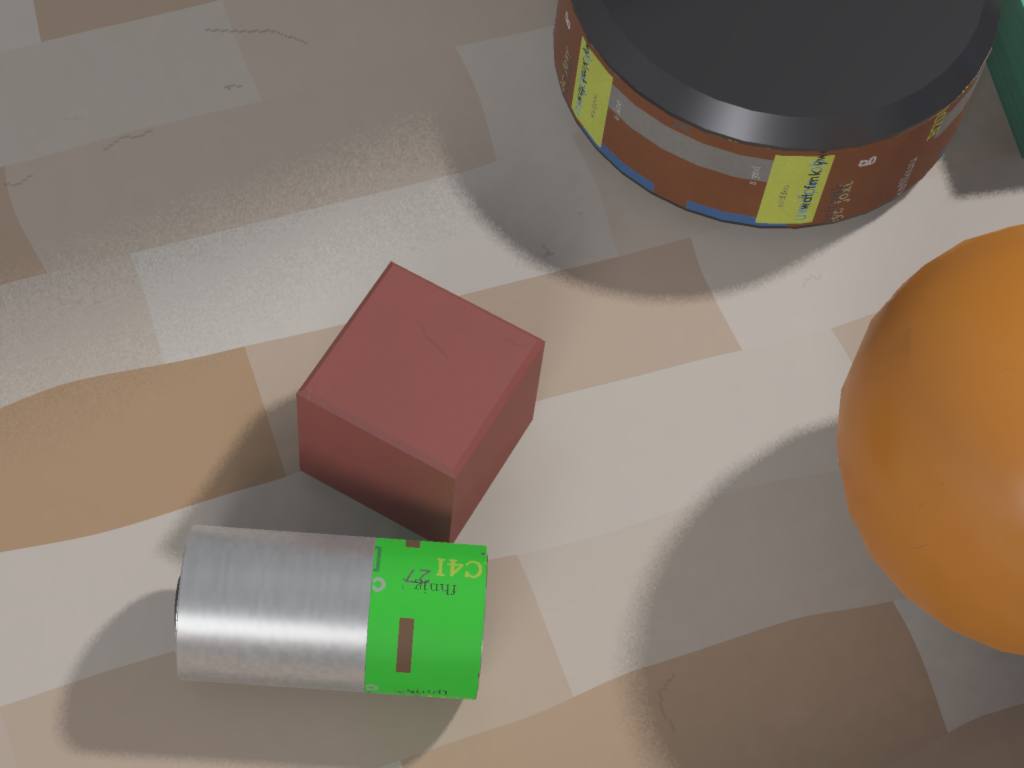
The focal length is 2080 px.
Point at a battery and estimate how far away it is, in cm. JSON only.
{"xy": [331, 612], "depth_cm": 33.8}
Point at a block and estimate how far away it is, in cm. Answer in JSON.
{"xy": [418, 404], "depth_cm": 35.1}
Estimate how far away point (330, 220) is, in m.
0.404
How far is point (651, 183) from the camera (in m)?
0.404
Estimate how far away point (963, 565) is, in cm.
32.9
